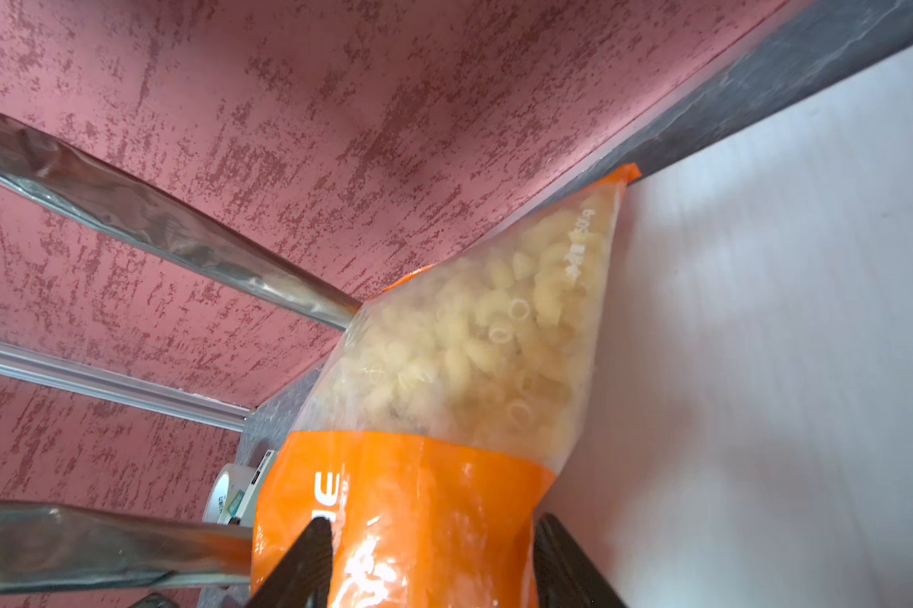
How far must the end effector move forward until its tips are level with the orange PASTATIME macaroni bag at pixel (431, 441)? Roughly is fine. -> 4 cm.
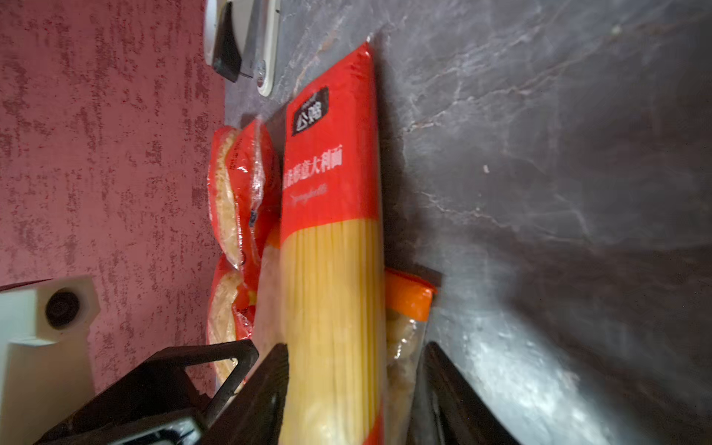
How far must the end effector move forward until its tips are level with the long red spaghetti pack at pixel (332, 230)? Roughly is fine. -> 6 cm.
